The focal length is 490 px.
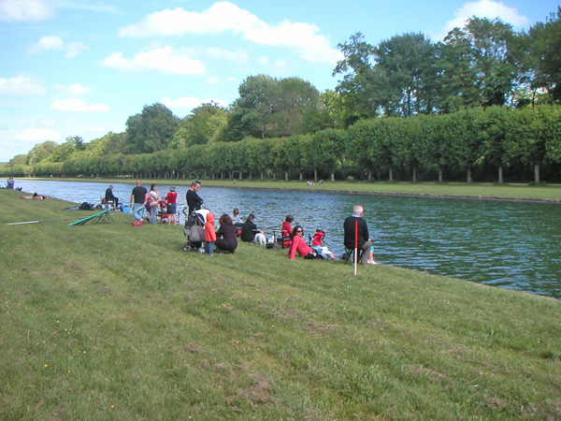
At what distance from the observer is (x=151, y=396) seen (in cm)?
512

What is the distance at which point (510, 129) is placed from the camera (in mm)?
61469

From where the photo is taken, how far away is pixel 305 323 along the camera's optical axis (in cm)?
768

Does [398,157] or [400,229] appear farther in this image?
[398,157]

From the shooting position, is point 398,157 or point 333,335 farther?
point 398,157

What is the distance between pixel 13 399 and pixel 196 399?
182cm

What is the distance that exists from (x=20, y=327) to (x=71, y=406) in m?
2.79

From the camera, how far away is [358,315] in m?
8.12

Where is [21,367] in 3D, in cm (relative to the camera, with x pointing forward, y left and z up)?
(571, 301, -182)

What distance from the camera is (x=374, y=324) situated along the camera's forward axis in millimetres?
7715

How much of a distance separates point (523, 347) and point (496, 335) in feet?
1.66

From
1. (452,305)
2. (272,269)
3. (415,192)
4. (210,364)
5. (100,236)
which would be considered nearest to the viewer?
(210,364)

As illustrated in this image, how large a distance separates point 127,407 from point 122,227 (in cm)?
1722

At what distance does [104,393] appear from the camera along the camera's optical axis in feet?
16.9

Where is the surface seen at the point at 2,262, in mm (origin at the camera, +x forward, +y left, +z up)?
(12023, 6787, -1266)

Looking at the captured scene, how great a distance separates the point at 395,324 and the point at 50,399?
4.97 m

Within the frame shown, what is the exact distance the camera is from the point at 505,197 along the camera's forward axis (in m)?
43.7

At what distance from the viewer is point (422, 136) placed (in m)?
73.2

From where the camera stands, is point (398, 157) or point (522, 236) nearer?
point (522, 236)

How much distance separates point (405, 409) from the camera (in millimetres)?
4984

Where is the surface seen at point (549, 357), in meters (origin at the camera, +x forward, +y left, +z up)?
(6.55, -3.58, -1.96)

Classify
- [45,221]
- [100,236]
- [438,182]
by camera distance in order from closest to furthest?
[100,236] → [45,221] → [438,182]

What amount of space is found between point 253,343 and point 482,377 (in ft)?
9.51
